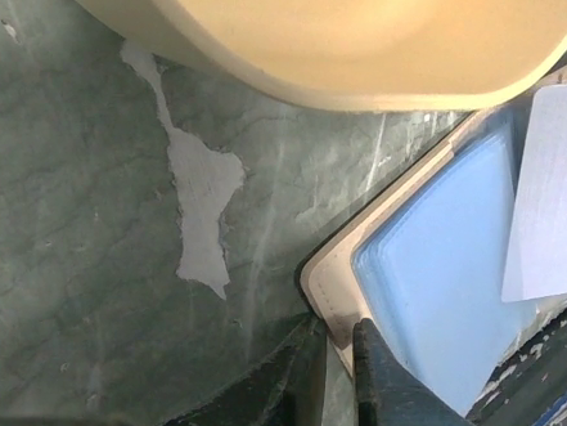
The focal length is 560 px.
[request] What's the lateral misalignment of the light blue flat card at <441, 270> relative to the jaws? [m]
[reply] About 0.031 metres to the right, I think.
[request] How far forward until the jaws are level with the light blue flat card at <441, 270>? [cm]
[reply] 2.3 centimetres ahead.
